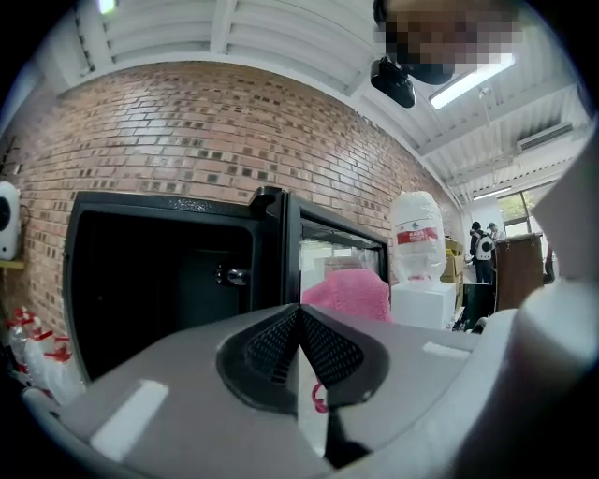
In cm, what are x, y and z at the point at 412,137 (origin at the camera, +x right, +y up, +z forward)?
(186.0, 164.4, 166.8)

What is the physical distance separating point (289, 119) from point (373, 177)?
0.724 m

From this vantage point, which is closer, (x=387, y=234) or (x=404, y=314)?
(x=404, y=314)

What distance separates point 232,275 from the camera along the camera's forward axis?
0.201 m

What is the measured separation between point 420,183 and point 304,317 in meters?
2.239

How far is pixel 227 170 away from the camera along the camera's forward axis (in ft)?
1.758

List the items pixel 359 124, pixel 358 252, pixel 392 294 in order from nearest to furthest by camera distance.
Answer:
pixel 358 252 < pixel 392 294 < pixel 359 124

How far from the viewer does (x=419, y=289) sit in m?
0.479

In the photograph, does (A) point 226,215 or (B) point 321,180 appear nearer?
(A) point 226,215

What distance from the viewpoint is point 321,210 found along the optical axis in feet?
0.582

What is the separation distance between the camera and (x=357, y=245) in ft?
0.906

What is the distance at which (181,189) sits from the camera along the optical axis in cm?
44.7

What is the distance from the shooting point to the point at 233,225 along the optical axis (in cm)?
17.8

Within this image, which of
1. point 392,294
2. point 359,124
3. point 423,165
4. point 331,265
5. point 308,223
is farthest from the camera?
point 423,165

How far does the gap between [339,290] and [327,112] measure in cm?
129.8

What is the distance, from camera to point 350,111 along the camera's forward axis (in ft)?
3.456

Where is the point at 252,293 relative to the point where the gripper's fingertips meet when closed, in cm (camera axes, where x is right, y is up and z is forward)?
(-7.0, -2.1, 6.1)

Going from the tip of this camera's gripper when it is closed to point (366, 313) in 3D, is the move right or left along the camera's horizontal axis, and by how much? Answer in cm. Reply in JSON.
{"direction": "right", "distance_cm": 4.2}

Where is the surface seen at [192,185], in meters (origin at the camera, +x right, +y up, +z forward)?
(-0.429, 0.203, 0.467)

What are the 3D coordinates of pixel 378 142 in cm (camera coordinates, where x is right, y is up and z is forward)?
(78.0, 92.8, 113.8)

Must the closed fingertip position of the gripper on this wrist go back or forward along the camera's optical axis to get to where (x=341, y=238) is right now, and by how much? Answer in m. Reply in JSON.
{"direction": "forward", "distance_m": 0.118}

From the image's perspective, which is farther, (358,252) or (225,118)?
(225,118)

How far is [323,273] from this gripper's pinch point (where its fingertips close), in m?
0.110

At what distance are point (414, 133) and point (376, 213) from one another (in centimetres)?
211.4

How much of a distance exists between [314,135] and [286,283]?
0.954m

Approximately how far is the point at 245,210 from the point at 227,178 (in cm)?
46.2

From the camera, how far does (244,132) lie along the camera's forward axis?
59.2 centimetres
